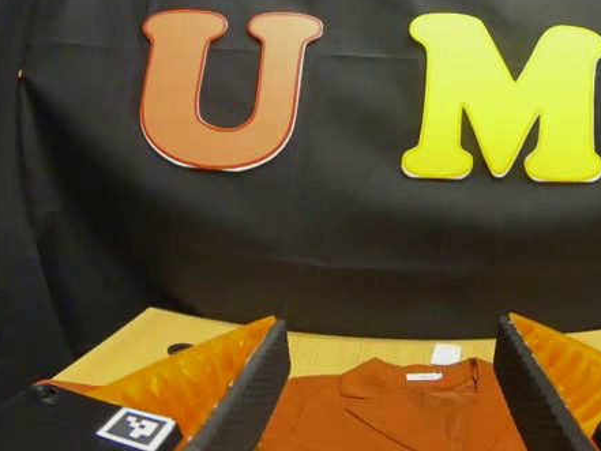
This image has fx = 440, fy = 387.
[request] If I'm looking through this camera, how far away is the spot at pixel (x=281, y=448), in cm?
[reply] 45.6 centimetres.
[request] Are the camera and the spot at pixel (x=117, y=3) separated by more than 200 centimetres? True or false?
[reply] False.
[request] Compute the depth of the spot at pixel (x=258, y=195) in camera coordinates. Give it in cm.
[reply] 68.8 centimetres.
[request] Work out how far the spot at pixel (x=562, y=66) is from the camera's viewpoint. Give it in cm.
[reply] 54.9 centimetres.
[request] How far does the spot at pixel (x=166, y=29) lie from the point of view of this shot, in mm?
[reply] 644 millimetres.
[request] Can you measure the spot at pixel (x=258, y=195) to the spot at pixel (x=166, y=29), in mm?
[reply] 352 millimetres.
